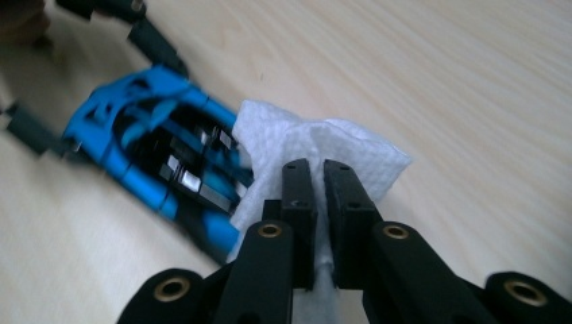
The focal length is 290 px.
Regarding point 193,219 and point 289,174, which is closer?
point 289,174

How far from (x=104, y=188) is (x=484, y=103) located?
0.778ft

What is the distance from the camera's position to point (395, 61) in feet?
0.688

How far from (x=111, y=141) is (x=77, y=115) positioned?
3.1 centimetres

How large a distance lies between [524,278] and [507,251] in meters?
0.115

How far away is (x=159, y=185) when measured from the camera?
131 millimetres

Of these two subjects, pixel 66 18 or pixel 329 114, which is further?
pixel 66 18

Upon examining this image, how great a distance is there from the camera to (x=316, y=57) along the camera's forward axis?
0.684 ft

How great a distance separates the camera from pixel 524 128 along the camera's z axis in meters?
0.184

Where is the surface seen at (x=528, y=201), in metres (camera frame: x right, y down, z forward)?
(0.133, 0.022, 0.159)

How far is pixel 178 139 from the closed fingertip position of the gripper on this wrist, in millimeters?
67

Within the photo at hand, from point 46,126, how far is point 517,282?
0.582 feet

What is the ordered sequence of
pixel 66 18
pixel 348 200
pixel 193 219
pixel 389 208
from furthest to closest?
pixel 66 18 > pixel 389 208 > pixel 193 219 > pixel 348 200

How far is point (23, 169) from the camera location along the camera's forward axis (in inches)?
6.20

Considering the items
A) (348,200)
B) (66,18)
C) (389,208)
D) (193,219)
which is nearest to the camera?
(348,200)

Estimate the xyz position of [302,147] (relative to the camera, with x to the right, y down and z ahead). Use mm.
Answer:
(7, -5, 111)

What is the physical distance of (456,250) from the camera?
0.476 feet

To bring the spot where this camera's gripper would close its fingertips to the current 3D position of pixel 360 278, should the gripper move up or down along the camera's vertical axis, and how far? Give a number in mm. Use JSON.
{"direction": "down", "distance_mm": 24}

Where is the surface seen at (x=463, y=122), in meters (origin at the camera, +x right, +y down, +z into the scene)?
(0.113, -0.025, 0.185)

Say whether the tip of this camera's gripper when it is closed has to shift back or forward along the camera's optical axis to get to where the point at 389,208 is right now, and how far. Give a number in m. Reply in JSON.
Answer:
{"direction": "forward", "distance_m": 0.042}

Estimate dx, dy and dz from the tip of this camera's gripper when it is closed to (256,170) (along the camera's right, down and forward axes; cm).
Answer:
(-2.0, -0.3, 0.4)

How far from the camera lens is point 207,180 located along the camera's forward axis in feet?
0.434

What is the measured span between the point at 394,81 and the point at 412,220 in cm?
9.8

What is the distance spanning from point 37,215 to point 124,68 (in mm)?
104

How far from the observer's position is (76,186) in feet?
0.505

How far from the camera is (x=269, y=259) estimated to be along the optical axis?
59mm

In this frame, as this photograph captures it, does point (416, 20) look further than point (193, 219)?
Yes
